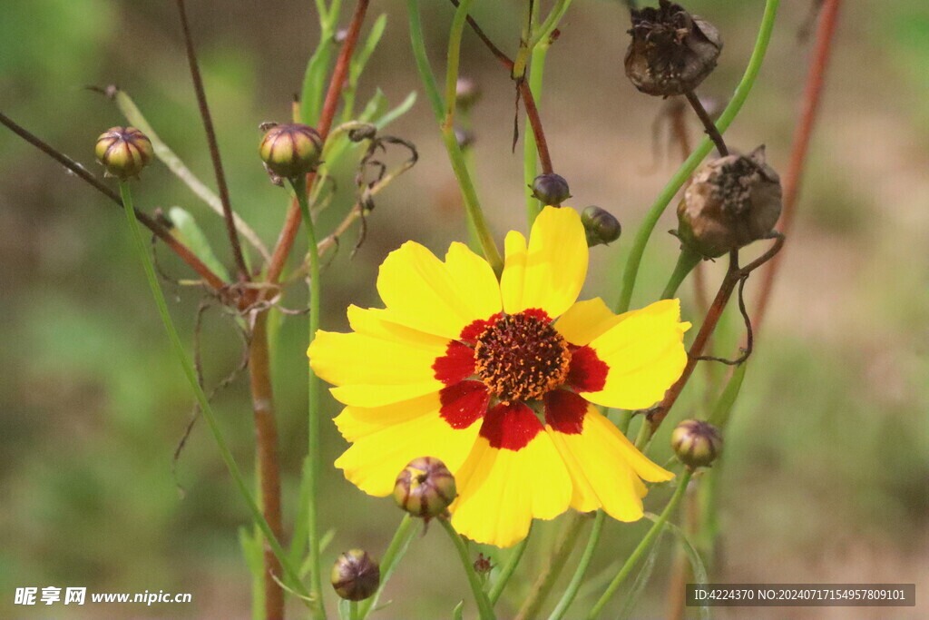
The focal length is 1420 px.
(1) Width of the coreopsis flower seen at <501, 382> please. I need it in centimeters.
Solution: around 3.0 cm
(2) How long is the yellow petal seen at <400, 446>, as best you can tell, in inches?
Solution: around 0.5 in
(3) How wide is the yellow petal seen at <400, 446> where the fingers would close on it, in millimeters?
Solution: around 7 mm
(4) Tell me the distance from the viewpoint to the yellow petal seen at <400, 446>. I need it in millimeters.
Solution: around 121 mm
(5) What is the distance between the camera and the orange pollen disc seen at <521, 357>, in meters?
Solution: around 0.125 m
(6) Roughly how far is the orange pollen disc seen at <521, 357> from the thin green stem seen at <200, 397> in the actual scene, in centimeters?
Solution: around 2.9 cm
